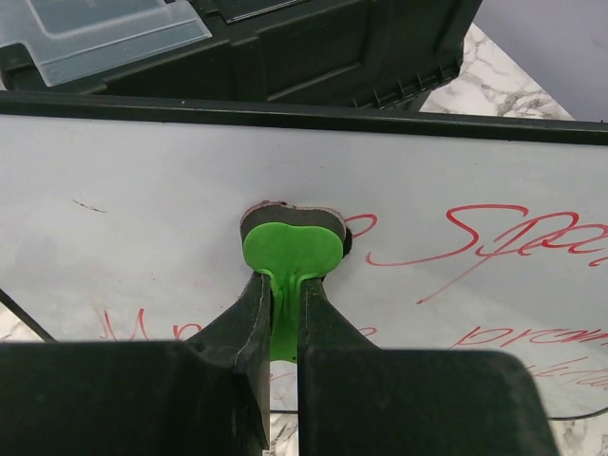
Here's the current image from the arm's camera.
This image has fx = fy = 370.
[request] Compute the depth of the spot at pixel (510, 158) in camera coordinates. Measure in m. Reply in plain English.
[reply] The depth of the spot at pixel (510, 158) is 0.125m.
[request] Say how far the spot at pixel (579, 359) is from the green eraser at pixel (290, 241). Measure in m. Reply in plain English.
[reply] distance from the spot at pixel (579, 359) to the green eraser at pixel (290, 241) is roughly 0.218m
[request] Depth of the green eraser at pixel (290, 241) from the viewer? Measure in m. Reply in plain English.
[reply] The depth of the green eraser at pixel (290, 241) is 0.128m.
